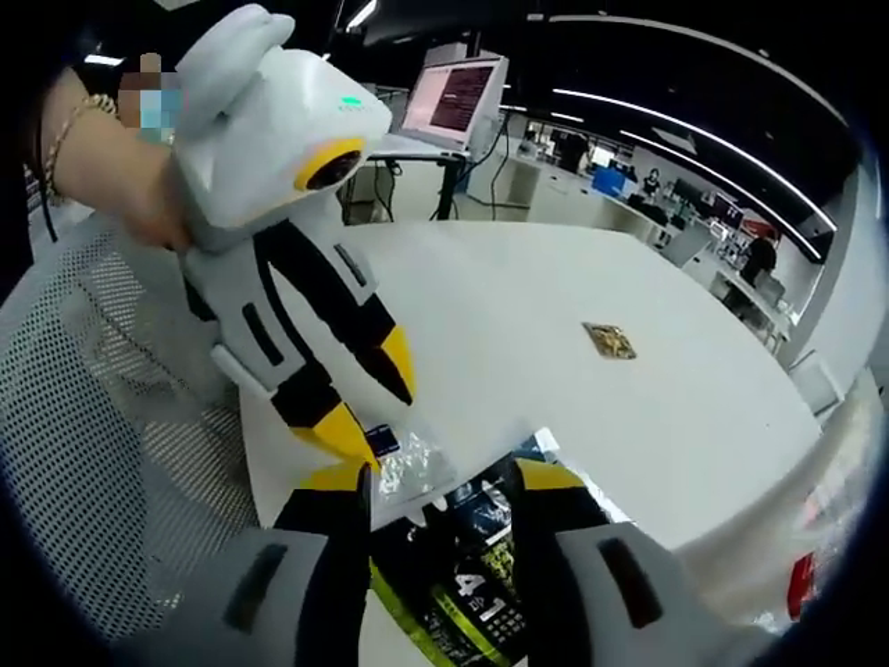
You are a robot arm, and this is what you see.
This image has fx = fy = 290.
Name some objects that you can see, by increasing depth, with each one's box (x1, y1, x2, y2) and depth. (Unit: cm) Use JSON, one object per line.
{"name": "clear plastic packet", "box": [369, 427, 456, 517], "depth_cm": 17.5}
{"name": "brown square packet", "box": [583, 322, 636, 360], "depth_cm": 32.4}
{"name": "laptop", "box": [381, 58, 506, 153], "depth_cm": 53.2}
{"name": "blue box", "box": [592, 167, 625, 199], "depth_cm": 211.0}

